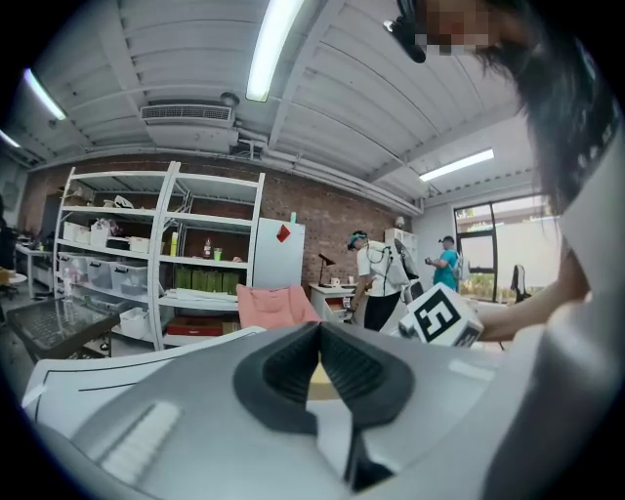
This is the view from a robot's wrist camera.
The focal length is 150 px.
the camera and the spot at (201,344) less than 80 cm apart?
Yes
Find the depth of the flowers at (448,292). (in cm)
Not visible
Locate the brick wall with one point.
(331,221)
